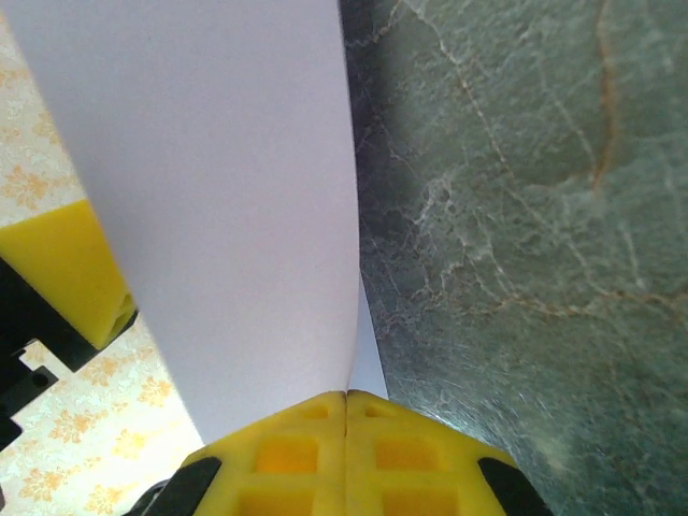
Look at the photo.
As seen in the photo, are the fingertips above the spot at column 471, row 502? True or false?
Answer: true
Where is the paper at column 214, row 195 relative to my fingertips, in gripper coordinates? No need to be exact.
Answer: left 4 cm; up 4 cm; forward 4 cm
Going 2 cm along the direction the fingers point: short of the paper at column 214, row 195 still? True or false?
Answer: true
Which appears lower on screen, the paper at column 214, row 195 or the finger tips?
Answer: the finger tips
